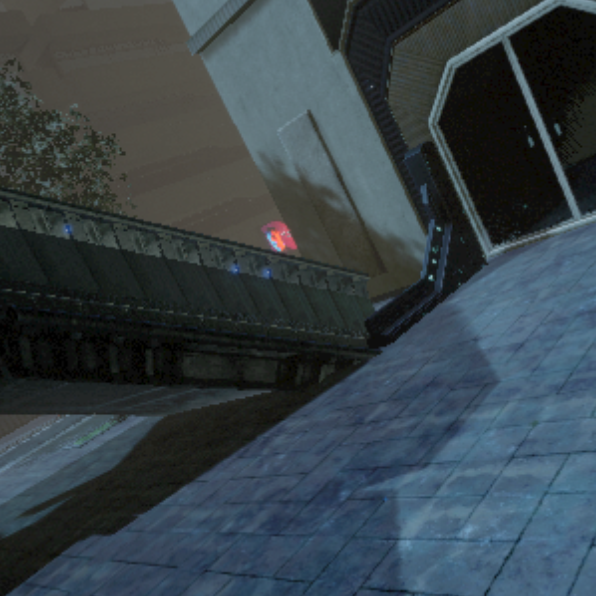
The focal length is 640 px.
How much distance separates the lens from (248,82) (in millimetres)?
13186

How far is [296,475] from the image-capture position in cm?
570

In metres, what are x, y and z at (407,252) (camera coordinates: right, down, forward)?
(2.17, -0.86, 12.23)

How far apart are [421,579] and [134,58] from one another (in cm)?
3449

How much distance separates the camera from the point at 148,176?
1284 inches

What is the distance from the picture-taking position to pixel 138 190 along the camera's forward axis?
3206 cm

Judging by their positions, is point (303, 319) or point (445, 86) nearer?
point (303, 319)

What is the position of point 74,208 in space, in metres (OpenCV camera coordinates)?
(-2.18, -0.87, 6.66)

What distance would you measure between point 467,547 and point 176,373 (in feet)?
15.1

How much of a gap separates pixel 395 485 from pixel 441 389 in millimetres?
1644

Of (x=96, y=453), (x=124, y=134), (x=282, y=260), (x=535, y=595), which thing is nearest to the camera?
(x=535, y=595)

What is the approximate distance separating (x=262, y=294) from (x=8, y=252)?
291cm

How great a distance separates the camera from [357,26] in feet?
36.6

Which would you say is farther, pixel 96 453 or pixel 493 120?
pixel 96 453

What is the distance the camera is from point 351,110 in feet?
38.8

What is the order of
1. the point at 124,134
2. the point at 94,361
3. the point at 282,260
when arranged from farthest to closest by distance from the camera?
the point at 124,134, the point at 282,260, the point at 94,361

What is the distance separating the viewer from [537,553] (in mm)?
3015

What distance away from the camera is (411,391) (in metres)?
6.31

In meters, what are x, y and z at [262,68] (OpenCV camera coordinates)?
(-0.62, -4.42, 12.81)

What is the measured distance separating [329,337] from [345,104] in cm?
529

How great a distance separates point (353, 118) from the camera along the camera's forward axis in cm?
1186

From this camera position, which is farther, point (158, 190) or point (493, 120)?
point (158, 190)

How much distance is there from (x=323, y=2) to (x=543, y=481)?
1006 centimetres
